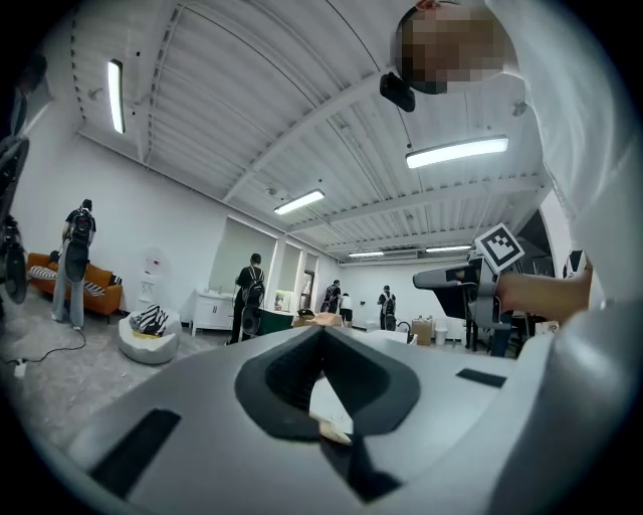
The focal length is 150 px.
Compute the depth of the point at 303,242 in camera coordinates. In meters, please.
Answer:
4.88
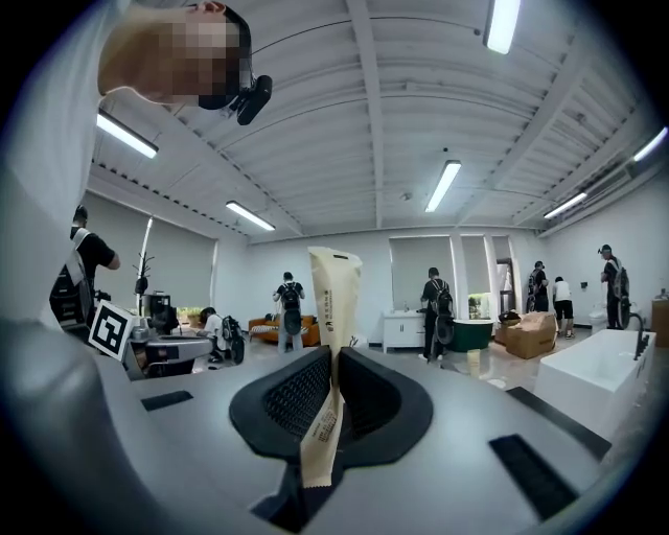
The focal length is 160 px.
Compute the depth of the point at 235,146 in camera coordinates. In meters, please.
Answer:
1.45
